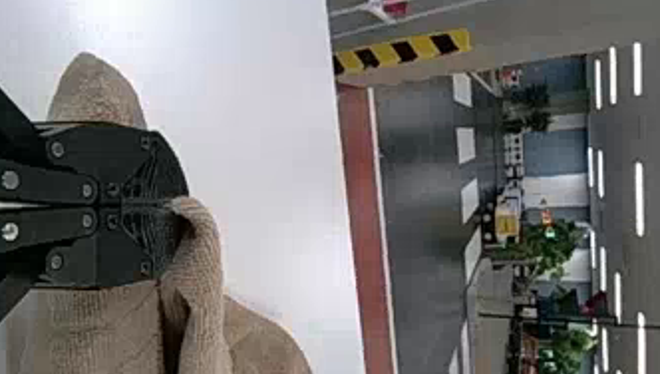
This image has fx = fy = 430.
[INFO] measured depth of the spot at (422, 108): 456.0 cm
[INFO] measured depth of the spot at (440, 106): 545.5 cm
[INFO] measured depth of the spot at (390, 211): 340.9 cm
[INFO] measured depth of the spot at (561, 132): 1252.0 cm
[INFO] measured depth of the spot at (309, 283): 50.2 cm
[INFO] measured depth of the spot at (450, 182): 579.0 cm
